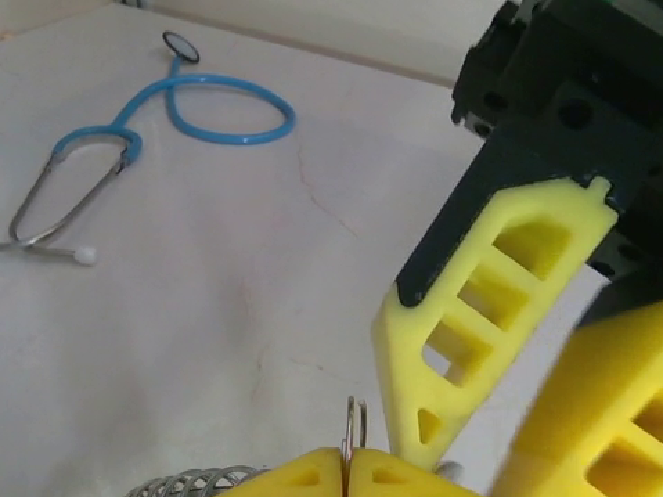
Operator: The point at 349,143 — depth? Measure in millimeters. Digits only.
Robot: 511
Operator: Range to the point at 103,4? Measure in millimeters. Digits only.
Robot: 791
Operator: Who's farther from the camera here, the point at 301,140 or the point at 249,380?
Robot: point at 301,140
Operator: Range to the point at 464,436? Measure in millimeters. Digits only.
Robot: 278
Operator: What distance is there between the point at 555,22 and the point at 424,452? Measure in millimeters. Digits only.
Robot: 79
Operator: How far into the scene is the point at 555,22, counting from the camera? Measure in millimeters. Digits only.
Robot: 95
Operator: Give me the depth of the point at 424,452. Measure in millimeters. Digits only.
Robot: 96
